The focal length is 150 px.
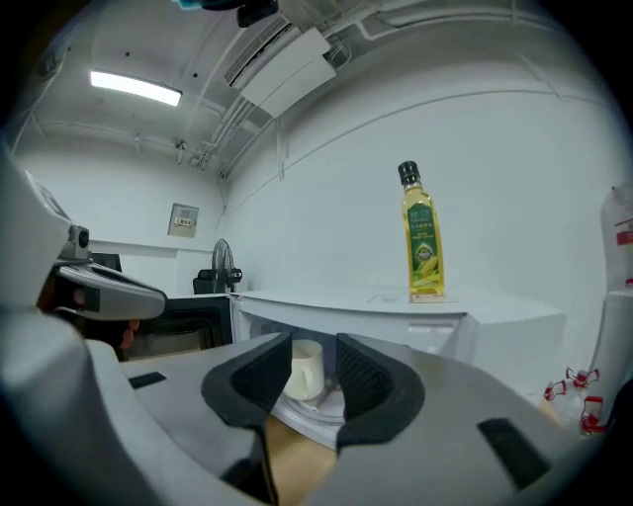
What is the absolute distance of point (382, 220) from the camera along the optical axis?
31.02 inches

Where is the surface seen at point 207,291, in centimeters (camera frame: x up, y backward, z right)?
(-44.5, -175.8, -148.8)

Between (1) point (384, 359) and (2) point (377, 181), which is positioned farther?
(2) point (377, 181)

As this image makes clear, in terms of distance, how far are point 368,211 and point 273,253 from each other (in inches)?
36.11

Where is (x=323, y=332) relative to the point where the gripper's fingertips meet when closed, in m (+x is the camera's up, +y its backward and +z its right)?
(-0.029, -0.049, 0.015)

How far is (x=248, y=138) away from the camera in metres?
1.79

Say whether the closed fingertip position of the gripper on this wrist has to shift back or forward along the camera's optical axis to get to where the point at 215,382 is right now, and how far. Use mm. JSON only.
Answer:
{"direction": "back", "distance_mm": 70}

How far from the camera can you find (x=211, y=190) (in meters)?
2.20

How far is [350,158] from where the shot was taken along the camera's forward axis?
0.93m

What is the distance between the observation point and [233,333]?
0.25 m

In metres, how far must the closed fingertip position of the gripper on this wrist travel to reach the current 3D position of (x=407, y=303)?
0.10

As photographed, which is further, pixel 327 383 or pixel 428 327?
pixel 327 383

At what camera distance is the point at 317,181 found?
110.3 centimetres

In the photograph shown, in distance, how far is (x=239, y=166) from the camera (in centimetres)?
217.7

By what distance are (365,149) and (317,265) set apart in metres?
0.88

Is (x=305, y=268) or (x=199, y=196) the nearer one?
(x=305, y=268)

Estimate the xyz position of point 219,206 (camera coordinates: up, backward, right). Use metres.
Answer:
(0.941, -2.325, -1.739)

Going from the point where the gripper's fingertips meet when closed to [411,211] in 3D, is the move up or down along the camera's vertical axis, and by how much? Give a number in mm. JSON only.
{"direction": "up", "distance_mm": 119}

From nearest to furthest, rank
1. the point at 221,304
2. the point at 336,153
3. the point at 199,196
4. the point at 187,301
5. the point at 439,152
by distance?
the point at 187,301
the point at 221,304
the point at 439,152
the point at 336,153
the point at 199,196

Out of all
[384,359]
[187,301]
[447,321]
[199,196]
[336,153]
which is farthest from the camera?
[199,196]

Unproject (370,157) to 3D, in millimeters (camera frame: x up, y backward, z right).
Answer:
(662, -840, 354)

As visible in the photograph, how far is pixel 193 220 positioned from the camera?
198.2cm

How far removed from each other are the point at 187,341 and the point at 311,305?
24.3 centimetres

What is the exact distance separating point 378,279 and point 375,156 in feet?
2.54

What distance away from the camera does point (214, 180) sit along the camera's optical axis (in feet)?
7.33

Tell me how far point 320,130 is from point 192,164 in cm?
235.3

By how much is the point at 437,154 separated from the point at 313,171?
0.90m
